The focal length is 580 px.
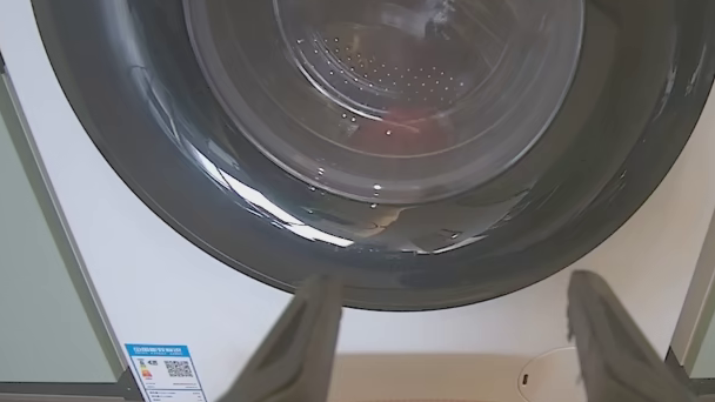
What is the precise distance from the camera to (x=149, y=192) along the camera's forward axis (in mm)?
519

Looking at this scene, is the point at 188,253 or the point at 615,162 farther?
the point at 188,253

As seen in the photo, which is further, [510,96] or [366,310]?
[366,310]

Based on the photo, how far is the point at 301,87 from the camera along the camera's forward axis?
1.665 ft

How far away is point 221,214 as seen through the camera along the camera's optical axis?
53.3cm

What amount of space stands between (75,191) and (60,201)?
0.077 feet

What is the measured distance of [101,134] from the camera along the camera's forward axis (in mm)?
491

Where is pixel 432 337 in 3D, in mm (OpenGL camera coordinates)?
(79, -147, -617)

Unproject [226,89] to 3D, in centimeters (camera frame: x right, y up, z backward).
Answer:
(-10.4, 9.0, -50.2)

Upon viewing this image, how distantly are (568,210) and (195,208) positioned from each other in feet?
1.038

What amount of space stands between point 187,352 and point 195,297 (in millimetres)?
88

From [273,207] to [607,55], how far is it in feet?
1.009

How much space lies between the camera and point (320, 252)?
540 mm

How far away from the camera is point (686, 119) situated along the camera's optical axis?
1.340ft

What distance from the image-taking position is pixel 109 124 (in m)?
0.488

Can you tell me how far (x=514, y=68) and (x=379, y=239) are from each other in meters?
0.190

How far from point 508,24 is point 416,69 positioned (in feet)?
0.273

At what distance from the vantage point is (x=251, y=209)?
534mm

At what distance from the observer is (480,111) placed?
48.3cm

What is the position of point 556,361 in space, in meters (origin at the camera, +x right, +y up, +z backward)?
(0.219, -0.179, -0.616)
